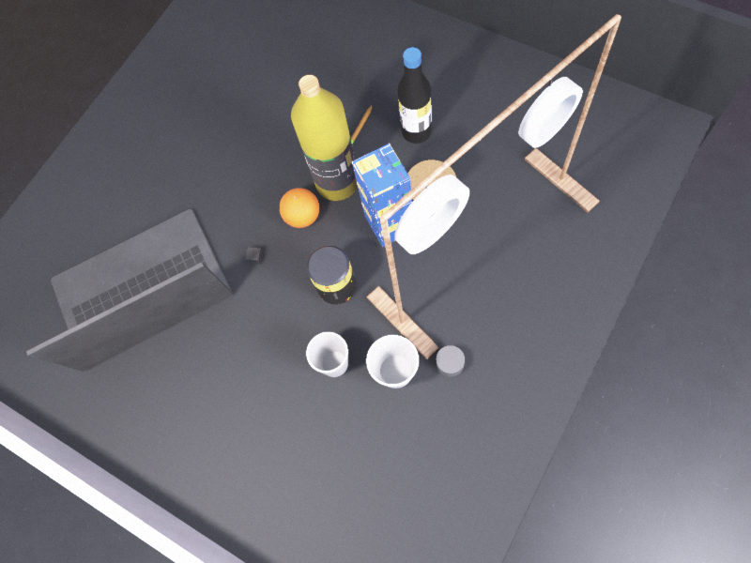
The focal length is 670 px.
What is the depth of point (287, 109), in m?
1.393
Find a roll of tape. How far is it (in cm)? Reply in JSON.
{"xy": [545, 108], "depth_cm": 86.9}
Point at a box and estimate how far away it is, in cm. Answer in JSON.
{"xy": [381, 188], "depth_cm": 107.6}
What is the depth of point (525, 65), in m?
1.378
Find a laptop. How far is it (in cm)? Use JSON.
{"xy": [128, 280], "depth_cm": 127.8}
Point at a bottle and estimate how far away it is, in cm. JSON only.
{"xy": [325, 140], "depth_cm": 110.8}
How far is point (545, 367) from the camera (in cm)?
116.2
